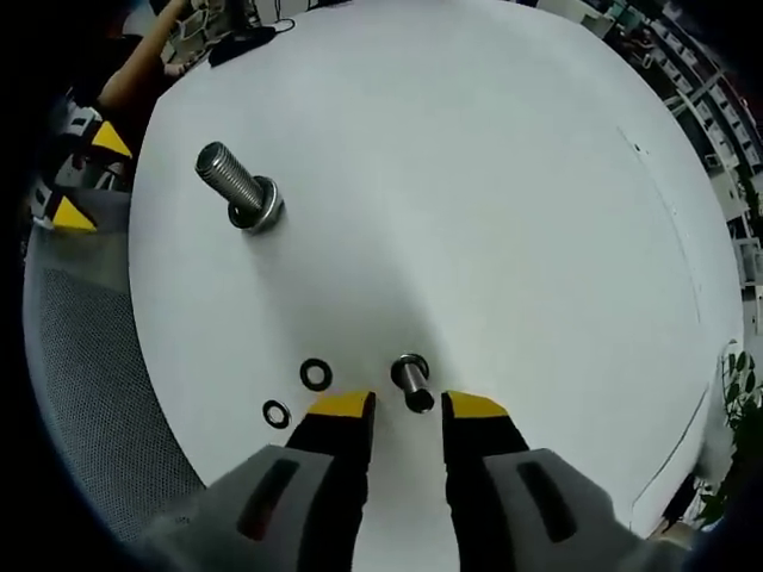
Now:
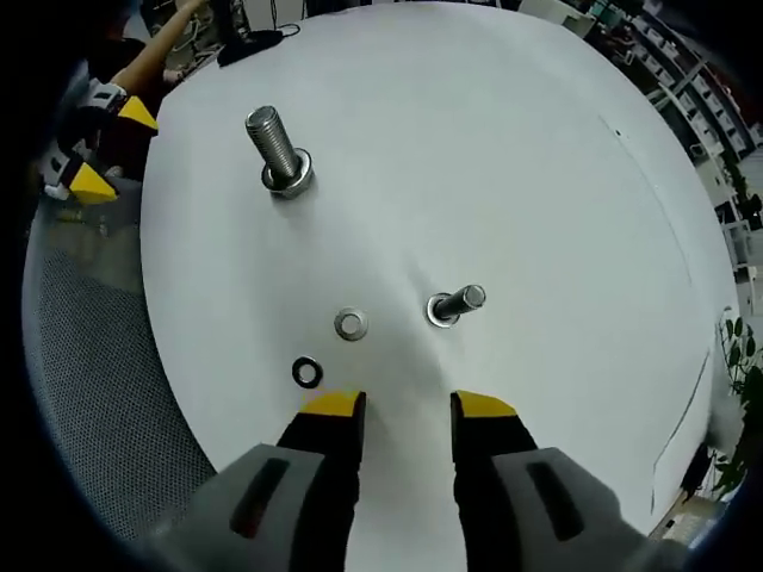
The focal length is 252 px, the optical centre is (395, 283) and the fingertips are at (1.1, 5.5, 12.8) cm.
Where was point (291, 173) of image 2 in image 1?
[258, 206]
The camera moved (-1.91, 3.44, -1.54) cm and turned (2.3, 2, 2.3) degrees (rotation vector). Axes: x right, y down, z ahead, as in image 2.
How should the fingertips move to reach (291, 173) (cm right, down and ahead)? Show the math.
Match in image 1: (258, 206)
Lens distortion: too large to triangulate
Depth by eye ≈ 14.0 cm
Right of the camera ≈ -6.7 cm
Down from the camera ≈ -7.0 cm
Offset = (right, down, depth) − fingertips = (-6.7, -7.0, 14.0) − (1.1, 5.5, 12.8) = (-7.8, -12.5, 1.2) cm
Is that point where the fingertips would close? no
